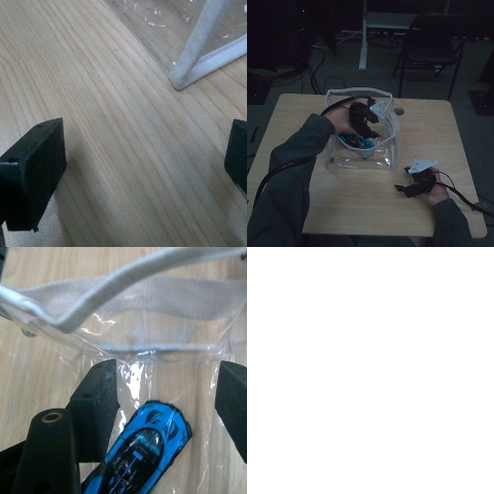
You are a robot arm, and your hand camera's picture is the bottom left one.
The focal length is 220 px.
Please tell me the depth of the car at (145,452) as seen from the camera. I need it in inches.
9.6 in
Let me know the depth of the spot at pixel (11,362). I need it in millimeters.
366 mm
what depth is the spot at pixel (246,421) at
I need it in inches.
3.0 in
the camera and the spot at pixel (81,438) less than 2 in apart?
no
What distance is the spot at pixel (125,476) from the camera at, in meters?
0.243 m
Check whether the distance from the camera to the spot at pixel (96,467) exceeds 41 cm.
no
